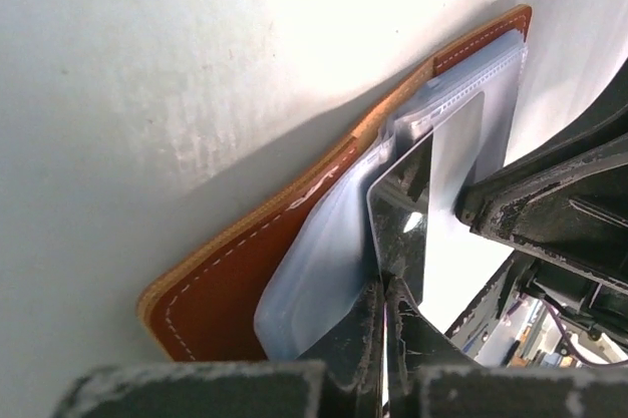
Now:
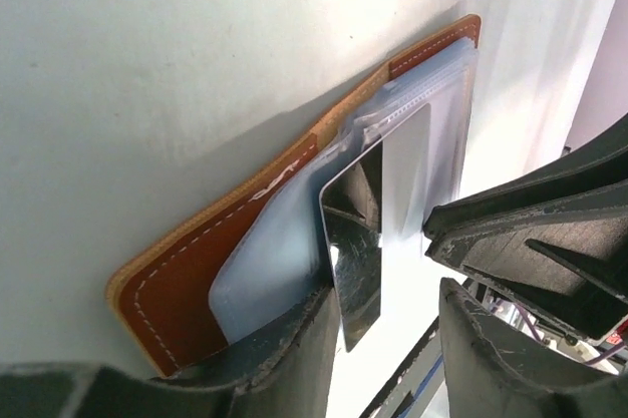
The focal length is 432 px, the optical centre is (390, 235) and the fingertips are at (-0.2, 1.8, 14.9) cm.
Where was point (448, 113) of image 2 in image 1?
[501, 99]
